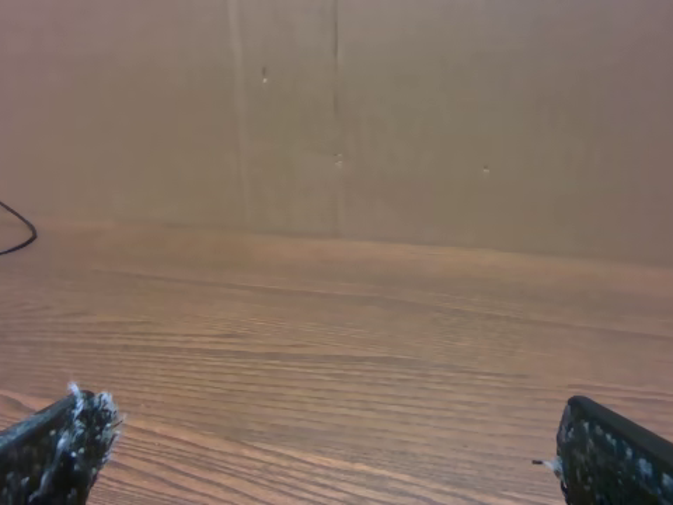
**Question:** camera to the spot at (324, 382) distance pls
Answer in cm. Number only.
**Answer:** 38.9

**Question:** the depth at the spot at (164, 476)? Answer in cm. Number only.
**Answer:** 30.7

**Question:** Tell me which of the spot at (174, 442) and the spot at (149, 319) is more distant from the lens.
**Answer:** spot at (149, 319)

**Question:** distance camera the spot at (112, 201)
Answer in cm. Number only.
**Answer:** 75.1

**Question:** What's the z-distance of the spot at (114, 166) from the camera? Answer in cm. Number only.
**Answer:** 72.3

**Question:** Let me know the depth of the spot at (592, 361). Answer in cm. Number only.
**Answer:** 40.3

